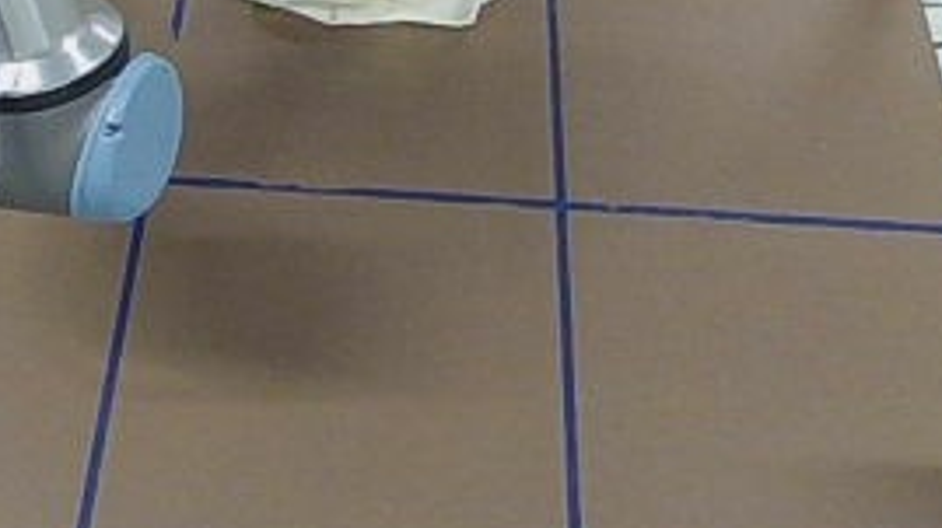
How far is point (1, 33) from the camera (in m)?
0.80
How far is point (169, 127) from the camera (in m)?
0.90
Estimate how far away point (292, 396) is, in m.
1.12
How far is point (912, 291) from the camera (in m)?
1.18
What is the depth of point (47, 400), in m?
1.12
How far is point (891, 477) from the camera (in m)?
1.08
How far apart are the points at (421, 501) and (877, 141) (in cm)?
60.5
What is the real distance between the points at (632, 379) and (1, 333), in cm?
55.7
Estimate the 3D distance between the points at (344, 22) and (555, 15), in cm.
22.6
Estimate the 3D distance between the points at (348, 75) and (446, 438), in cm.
41.5
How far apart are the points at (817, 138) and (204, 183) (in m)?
0.61
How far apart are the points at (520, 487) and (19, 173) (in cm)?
49.5
